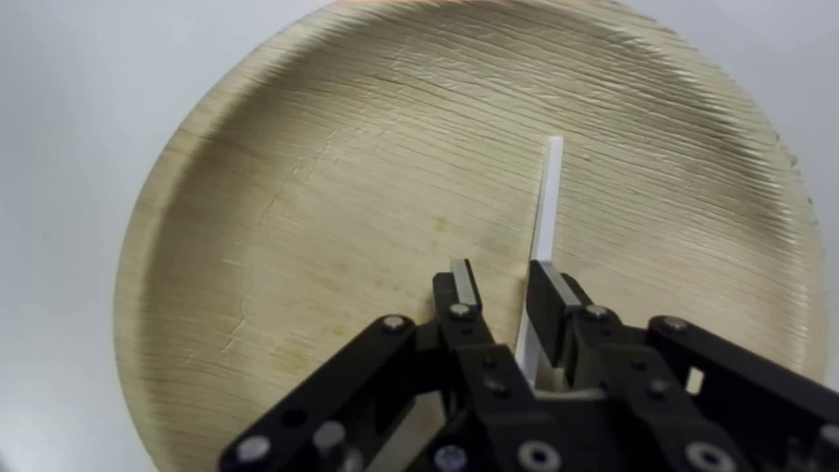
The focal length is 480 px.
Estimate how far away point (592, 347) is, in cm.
11.6
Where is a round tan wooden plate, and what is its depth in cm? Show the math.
Position in the image: (348, 171)
Edges: (121, 259), (793, 158)
Span in pixels = √((793 − 121)² + (259 − 158)²) = 680 px
Real span ≈ 22.8 cm
Depth = focal length × real span ÷ span in pixels = 480 × 22.8 ÷ 680 = 16.1 cm
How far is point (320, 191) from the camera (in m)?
0.178
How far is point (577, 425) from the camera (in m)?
0.092
